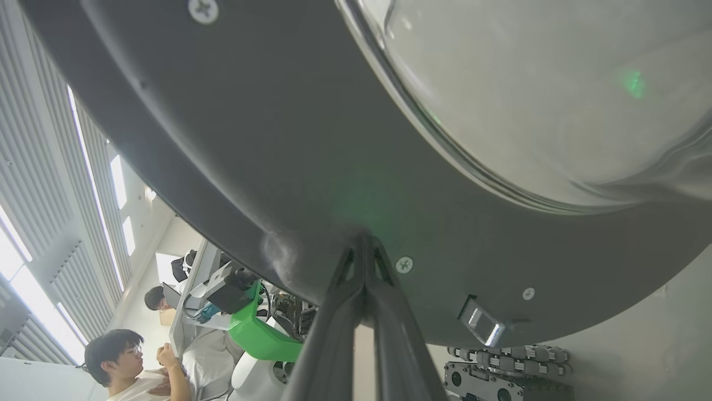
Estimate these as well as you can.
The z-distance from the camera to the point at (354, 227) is 11.4 cm.
